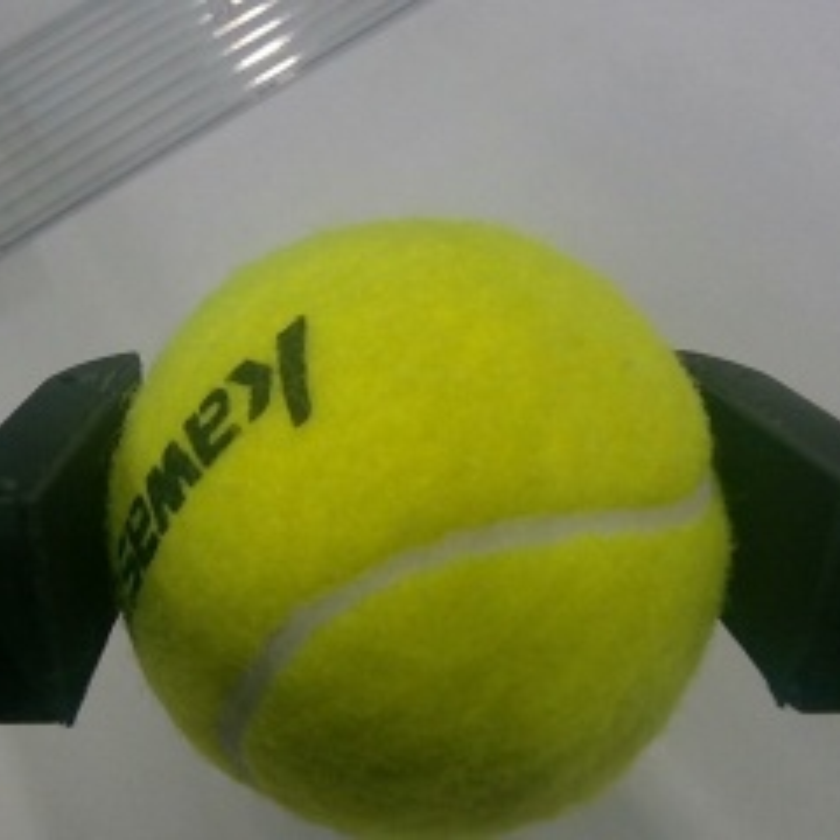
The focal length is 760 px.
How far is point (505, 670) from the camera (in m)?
0.063
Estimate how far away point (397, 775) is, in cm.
6.5
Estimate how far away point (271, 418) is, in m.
0.066
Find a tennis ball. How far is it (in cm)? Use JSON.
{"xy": [421, 526], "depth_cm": 6.2}
